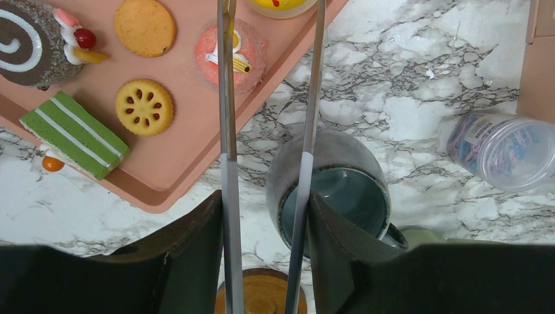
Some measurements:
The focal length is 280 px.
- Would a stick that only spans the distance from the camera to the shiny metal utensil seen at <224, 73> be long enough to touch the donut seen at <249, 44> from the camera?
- No
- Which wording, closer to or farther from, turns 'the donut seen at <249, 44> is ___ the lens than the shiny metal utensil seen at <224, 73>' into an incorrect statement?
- Closer to
